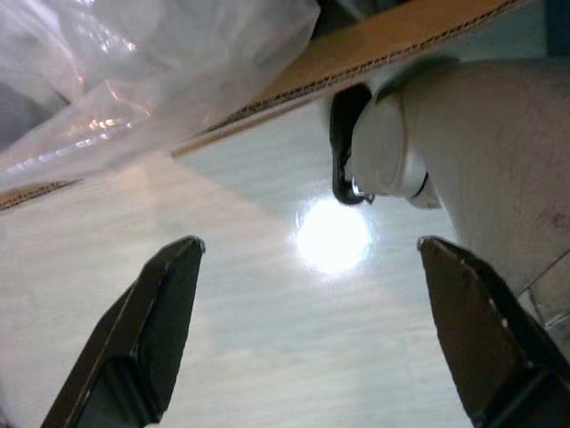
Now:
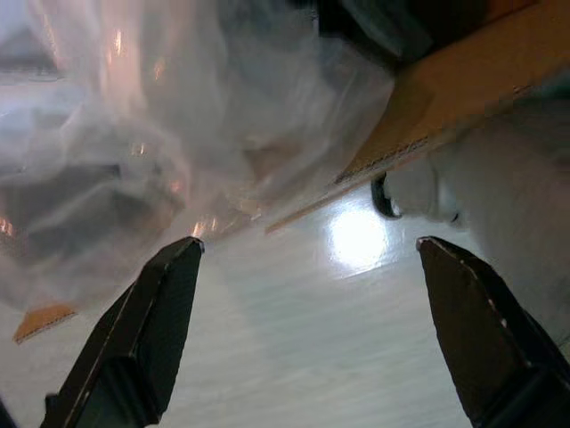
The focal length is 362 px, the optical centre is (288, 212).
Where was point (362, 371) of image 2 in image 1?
[306, 357]
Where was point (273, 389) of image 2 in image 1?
[213, 366]
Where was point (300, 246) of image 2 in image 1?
[257, 221]
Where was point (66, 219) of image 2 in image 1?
out of view
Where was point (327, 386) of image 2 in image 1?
[268, 369]
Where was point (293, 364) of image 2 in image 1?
[236, 342]
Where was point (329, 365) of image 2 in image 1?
[272, 347]
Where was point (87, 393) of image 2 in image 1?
on the gripper
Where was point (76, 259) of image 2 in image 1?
out of view
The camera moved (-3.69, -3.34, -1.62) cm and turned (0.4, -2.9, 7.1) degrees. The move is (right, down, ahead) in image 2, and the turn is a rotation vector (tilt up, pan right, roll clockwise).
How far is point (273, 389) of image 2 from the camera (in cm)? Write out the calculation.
Match in image 1: (213, 366)
Lens distortion: small
Without the rotation = (213, 366) rotated by (-0.4, 2.9, -7.1) degrees = (251, 375)
Shift in x = 251 − 273 = -22 px
Pixels from centre = 251 − 288 = -37 px
Depth = (focal length × move right − pixels from centre × move ahead) ÷ shift = (362 × (-3.69) − (-37) × (-1.62)) ÷ (-22) = (-1335.78 − 59.94) ÷ (-22) = -1395.72 ÷ (-22) = 63.4 cm
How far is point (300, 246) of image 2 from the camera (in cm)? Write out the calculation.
Match in image 1: (257, 221)
Lens distortion: small
Without the rotation = (257, 221) rotated by (-0.4, 2.9, -7.1) degrees = (277, 226)
Shift in x = 277 − 300 = -23 px
Pixels from centre = 277 − 288 = -11 px
Depth = (focal length × move right − pixels from centre × move ahead) ÷ shift = (362 × (-3.69) − (-11) × (-1.62)) ÷ (-23) = (-1335.78 − 17.82) ÷ (-23) = -1353.6 ÷ (-23) = 58.9 cm
